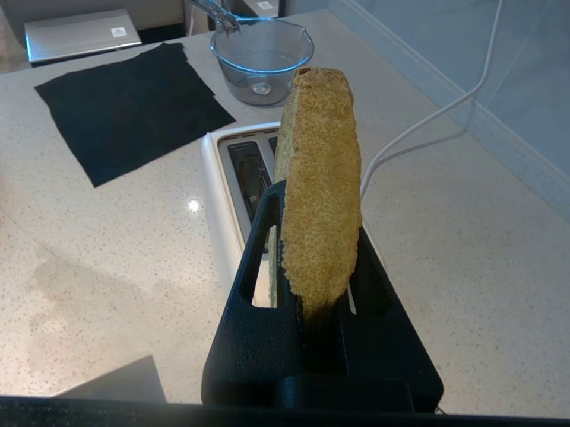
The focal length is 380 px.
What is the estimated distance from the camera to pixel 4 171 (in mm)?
531

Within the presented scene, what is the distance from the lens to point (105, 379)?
0.39m

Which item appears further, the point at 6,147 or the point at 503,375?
the point at 6,147

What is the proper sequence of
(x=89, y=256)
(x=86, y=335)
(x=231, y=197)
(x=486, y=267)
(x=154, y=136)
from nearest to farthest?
(x=231, y=197) < (x=86, y=335) < (x=89, y=256) < (x=486, y=267) < (x=154, y=136)

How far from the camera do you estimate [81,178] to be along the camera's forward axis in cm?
53.7

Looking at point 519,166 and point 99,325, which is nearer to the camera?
point 99,325

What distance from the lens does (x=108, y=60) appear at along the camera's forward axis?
0.71 m

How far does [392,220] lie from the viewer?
0.54 m

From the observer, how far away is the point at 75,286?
441 millimetres

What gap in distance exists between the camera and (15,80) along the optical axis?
64.8cm

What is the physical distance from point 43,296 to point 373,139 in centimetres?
52.3

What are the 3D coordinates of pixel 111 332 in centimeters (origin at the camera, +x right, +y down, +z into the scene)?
(-19.3, 13.2, 41.5)

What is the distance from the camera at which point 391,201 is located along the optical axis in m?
0.56

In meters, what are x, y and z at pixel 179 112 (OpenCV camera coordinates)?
(-0.178, -0.171, 0.638)

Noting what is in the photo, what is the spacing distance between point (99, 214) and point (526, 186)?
0.63 m

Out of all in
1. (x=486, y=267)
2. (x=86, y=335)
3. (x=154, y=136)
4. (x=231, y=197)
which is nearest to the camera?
(x=231, y=197)

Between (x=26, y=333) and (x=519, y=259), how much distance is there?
61.5 centimetres

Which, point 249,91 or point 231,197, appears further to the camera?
point 249,91

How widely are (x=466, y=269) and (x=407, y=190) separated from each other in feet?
0.46

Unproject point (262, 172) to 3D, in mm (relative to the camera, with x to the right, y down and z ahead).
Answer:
(-21, -38, 358)

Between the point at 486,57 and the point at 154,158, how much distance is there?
53.8 cm

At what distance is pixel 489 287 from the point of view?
19.46 inches

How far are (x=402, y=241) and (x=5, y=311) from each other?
493 millimetres
